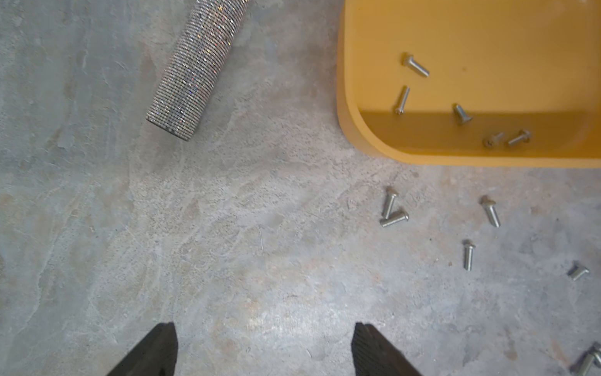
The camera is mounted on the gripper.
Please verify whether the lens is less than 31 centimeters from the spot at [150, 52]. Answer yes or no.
yes
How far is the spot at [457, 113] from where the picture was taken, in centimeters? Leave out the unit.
24.4
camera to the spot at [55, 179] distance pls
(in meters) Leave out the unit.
0.206
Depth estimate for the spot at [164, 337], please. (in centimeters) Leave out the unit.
8.0
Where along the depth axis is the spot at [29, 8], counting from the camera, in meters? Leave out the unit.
0.200
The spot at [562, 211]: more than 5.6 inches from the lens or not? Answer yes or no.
yes
